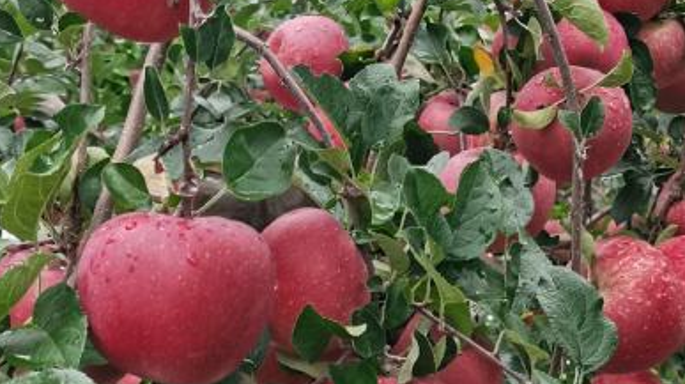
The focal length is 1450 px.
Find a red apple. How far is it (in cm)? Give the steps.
Pixel: (176, 294)
Opposite edges: (73, 282), (269, 307)
Size in the image = √((269 − 73)² + (307 − 282)²) = 198 px
True size ≈ 8.2 cm
Depth = focal length × true size ÷ size in the image = 1450 × 8.2 ÷ 198 = 60.1 cm
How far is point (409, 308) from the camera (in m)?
0.663
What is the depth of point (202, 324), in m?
0.594
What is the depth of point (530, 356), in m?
0.715
